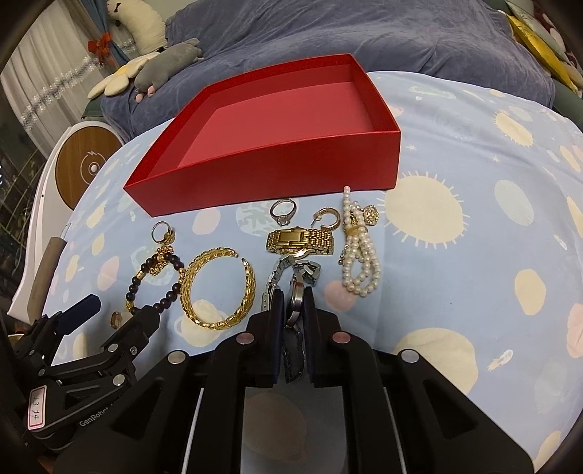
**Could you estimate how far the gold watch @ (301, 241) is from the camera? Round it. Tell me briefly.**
It's 14 cm away.

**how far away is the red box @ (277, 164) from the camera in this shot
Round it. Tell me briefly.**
Depth: 15 cm.

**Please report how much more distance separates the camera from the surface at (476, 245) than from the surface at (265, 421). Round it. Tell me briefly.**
2 cm.

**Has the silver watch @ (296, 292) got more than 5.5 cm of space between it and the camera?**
yes

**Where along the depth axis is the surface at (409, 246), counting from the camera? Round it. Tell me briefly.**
I'd say 13 cm.

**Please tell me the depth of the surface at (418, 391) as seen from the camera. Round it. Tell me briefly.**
That's 5 cm.

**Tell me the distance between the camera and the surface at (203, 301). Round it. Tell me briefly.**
It's 14 cm away.

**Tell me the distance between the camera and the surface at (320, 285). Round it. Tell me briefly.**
Around 13 cm.

